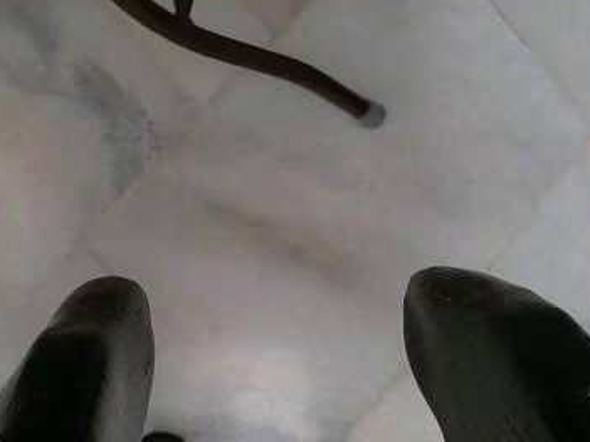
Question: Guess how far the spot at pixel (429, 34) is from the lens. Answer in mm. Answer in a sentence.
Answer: The picture puts the spot at pixel (429, 34) at a depth of 774 millimetres.

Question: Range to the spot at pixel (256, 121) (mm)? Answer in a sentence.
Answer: The estimated depth of the spot at pixel (256, 121) from the camera is 714 millimetres.

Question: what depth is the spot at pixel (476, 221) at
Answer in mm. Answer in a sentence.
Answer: From the lens, the spot at pixel (476, 221) is about 726 millimetres away.

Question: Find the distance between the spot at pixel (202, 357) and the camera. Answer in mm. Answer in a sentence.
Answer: The spot at pixel (202, 357) appears at a camera distance of 648 millimetres.

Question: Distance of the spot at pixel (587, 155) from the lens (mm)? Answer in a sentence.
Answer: In camera coordinates, the spot at pixel (587, 155) has a depth of 767 millimetres.

